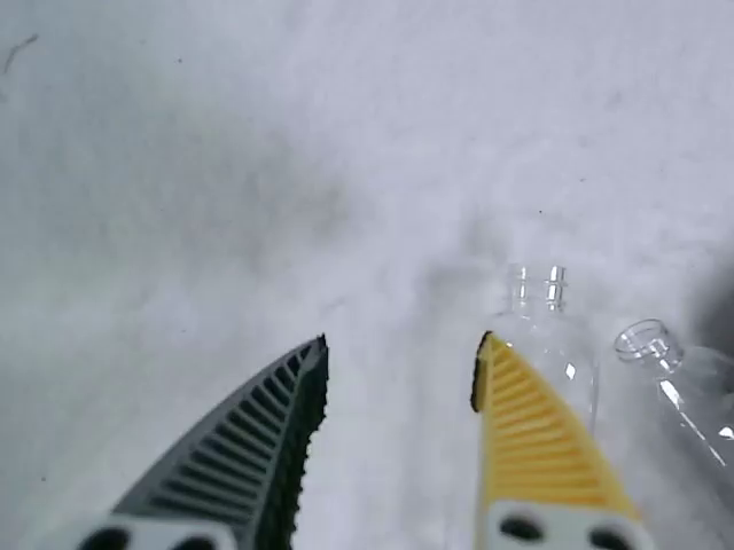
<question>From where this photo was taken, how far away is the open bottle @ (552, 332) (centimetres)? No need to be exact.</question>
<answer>Looks like 19 cm.</answer>
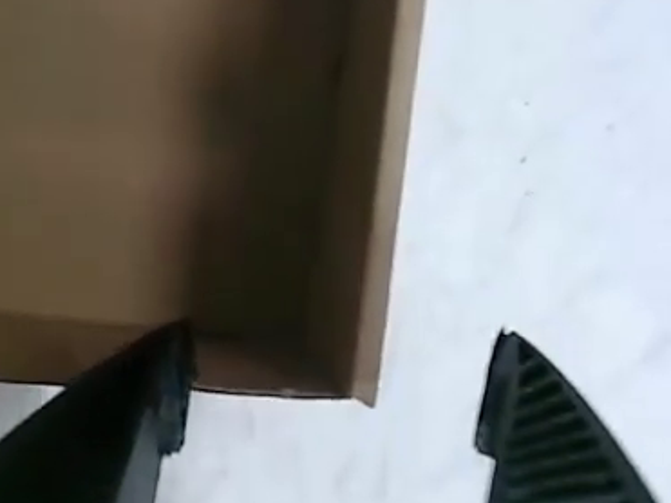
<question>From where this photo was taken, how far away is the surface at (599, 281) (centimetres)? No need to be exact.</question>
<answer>Looks like 19 cm.</answer>
